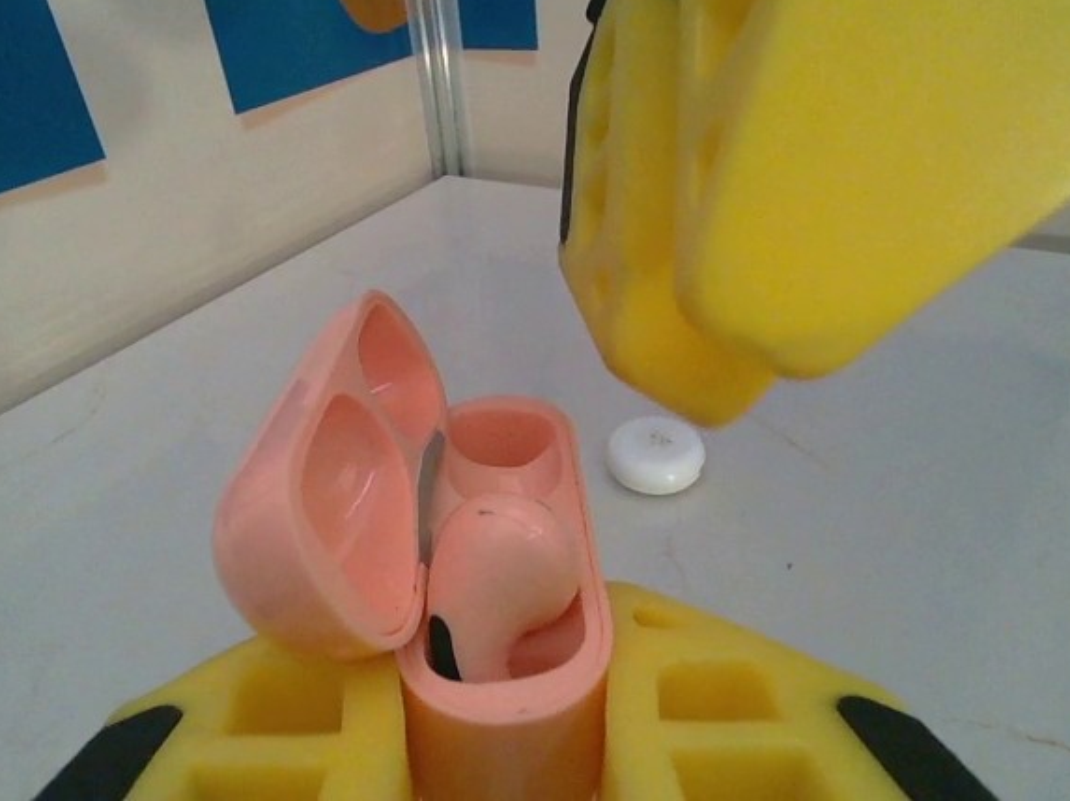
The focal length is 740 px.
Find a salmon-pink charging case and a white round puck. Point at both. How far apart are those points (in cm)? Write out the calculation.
Salmon-pink charging case: at (508, 736), depth: about 6.3 cm
White round puck: at (658, 456), depth: about 36.9 cm
Difference in the image plane: about 8.2 cm
Depth difference = 36.9 - 6.3 = 30.6 cm
Total distance = sqrt(difference in the image plane^2 + depth difference^2) = sqrt(8.2^2 + 30.6^2) = 31.7 cm
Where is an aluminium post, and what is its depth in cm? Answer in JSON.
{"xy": [432, 36], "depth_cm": 80.5}
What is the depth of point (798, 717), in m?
0.060
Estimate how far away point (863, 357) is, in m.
0.456
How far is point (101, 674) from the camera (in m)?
0.310
